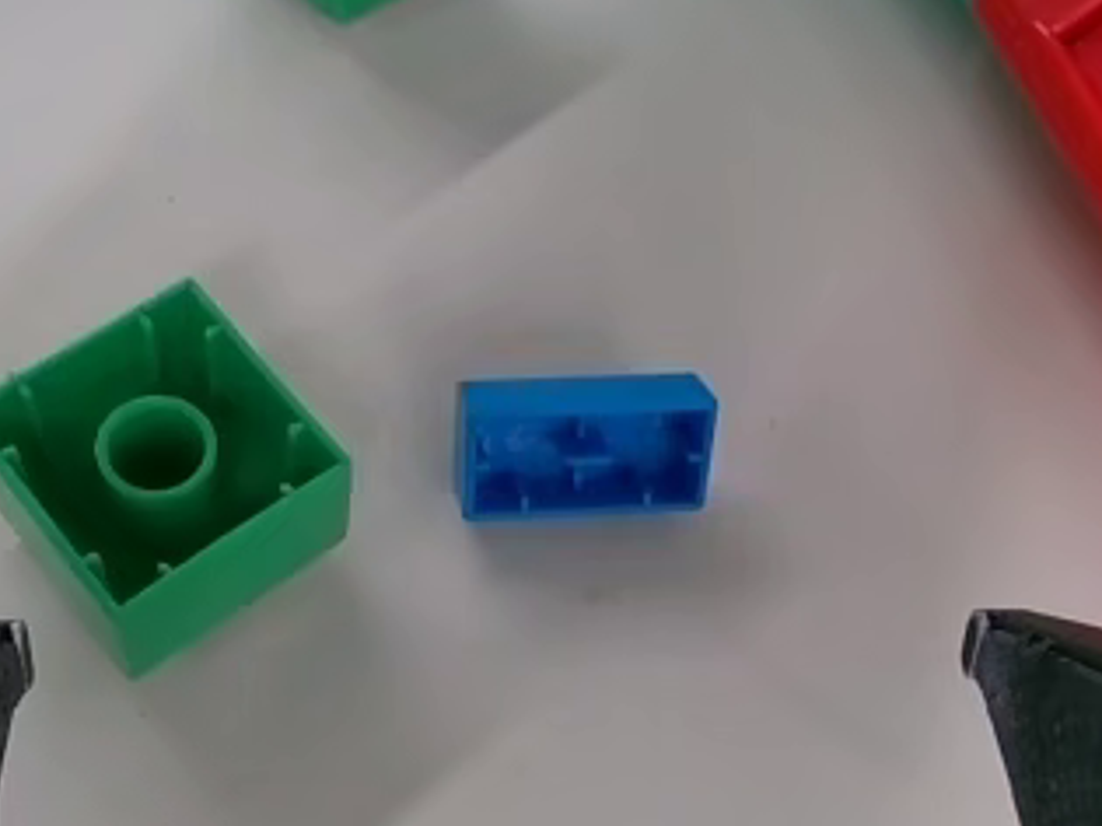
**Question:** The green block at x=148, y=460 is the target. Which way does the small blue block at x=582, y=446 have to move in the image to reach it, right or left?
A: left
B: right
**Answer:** A

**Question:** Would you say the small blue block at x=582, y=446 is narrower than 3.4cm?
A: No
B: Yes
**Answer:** B

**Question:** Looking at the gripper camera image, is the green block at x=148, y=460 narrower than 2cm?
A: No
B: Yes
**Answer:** A

